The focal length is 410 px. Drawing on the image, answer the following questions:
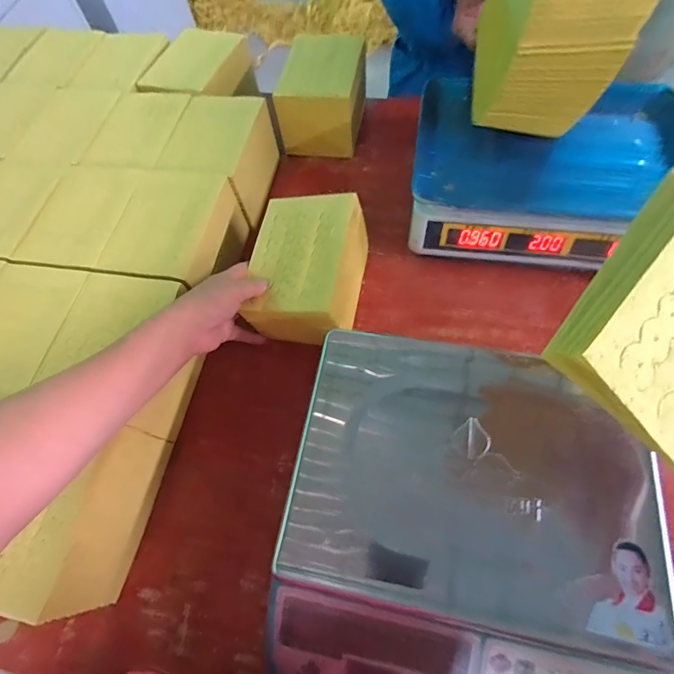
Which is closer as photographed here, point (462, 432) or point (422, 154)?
point (462, 432)

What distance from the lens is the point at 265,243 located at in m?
0.50

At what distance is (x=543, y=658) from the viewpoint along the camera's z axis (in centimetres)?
30.5

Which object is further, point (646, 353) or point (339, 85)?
point (339, 85)

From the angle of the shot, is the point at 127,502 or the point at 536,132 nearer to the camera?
the point at 127,502

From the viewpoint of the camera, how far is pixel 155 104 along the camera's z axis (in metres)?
0.62

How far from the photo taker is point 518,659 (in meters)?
0.31

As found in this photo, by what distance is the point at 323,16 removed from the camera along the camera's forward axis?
232.4cm

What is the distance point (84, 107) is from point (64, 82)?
0.306ft

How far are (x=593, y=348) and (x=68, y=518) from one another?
0.41 m

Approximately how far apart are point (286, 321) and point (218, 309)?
0.08m

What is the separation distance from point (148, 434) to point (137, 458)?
1.08 inches

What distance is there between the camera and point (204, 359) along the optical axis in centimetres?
52.3

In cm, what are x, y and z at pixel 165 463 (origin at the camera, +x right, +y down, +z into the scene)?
(-19.7, 14.5, 46.9)

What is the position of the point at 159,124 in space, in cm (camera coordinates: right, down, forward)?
(-25.8, -30.8, 59.1)

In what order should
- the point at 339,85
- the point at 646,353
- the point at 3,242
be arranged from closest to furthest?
the point at 646,353
the point at 3,242
the point at 339,85

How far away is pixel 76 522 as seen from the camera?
0.35m

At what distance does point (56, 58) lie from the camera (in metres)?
0.68

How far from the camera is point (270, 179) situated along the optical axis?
657 millimetres

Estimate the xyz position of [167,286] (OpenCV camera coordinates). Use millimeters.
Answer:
(-185, -55, 445)

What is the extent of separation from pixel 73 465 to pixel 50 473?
0.069 feet

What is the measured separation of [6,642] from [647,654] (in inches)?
22.27

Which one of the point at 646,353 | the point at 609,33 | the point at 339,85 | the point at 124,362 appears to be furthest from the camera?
the point at 339,85
